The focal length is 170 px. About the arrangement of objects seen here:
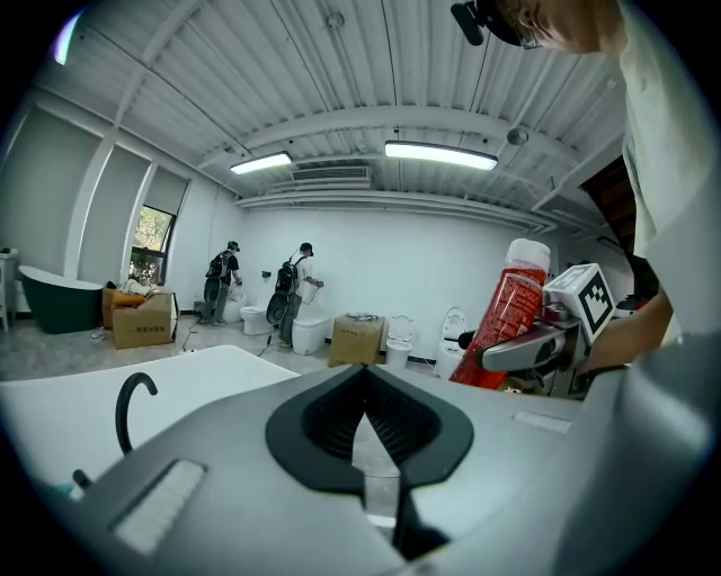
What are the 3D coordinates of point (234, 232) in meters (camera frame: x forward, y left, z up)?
(3.137, 2.795, 1.219)

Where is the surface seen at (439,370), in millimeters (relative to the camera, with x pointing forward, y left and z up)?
(2089, -1071, -1149)

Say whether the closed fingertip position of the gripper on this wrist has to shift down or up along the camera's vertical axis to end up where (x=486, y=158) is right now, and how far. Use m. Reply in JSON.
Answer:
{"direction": "up", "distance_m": 1.261}

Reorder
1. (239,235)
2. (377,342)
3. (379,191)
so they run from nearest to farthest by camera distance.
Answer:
(377,342)
(379,191)
(239,235)

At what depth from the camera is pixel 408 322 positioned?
93.02 inches

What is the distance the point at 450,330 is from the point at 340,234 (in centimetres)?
237.3

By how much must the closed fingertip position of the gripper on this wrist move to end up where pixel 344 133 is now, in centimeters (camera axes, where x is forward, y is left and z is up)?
(146.9, 21.8, 186.3)

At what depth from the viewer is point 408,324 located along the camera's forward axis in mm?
2360

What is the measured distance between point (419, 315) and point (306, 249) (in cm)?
205.1

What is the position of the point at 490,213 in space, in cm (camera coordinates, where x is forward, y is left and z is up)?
(204.7, -189.8, 110.3)

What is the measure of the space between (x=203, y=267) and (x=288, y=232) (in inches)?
74.28

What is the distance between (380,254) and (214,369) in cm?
252.0

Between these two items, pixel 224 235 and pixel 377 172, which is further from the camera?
pixel 224 235

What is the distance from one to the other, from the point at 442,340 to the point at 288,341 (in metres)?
2.243

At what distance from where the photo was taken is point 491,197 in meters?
2.088

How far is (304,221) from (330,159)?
1404mm

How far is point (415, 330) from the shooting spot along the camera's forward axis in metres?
2.586

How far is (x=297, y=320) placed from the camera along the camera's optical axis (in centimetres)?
229.6

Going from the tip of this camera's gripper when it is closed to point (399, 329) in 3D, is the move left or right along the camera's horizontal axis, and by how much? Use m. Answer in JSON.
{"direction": "right", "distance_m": 0.528}

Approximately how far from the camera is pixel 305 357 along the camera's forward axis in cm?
214.0

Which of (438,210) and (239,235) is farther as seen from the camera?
(239,235)

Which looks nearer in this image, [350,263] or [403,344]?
[403,344]

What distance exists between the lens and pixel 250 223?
331.4cm

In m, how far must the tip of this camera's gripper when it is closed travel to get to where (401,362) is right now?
2.220

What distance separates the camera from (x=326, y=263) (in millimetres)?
2910

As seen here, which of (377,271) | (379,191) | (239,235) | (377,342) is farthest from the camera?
(239,235)

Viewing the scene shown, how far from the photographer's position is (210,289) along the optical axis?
2.411 m
